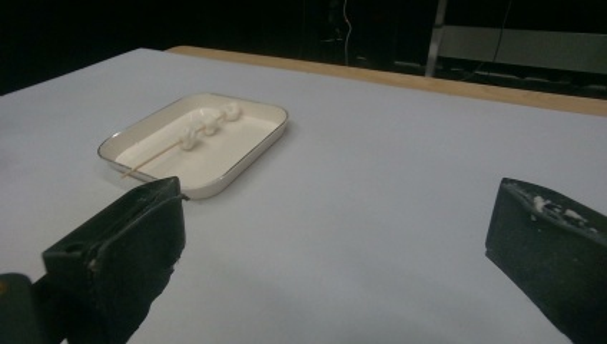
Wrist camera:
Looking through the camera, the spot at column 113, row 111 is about 0.402 metres away.
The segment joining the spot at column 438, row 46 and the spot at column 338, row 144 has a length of 1.505 metres.
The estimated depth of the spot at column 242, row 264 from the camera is 0.205 metres.
